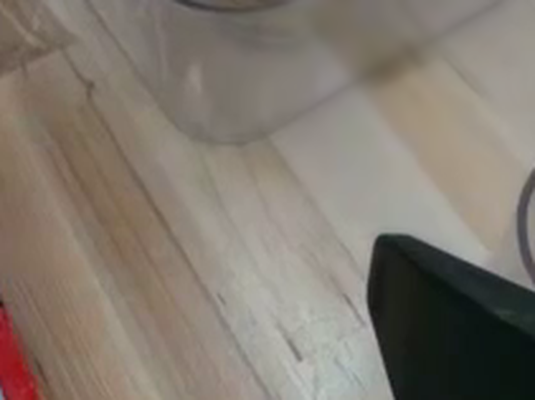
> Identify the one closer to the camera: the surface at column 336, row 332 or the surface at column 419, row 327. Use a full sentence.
Looking at the surface at column 336, row 332 and the surface at column 419, row 327, what sits nearer the lens is the surface at column 419, row 327.
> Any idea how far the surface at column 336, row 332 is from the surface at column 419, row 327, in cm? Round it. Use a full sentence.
The actual distance between the surface at column 336, row 332 and the surface at column 419, row 327 is close to 21 centimeters.
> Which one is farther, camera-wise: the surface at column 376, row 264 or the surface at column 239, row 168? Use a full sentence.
Out of the surface at column 376, row 264 and the surface at column 239, row 168, the one further from the camera is the surface at column 239, row 168.
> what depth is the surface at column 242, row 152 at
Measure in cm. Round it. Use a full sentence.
The camera is separated from the surface at column 242, row 152 by 34 centimeters.
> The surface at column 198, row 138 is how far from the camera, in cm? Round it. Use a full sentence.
Measured from the camera, the surface at column 198, row 138 is 33 centimeters away.
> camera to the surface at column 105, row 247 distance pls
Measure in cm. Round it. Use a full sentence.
Along the camera's viewing axis, the surface at column 105, row 247 is 31 centimeters out.
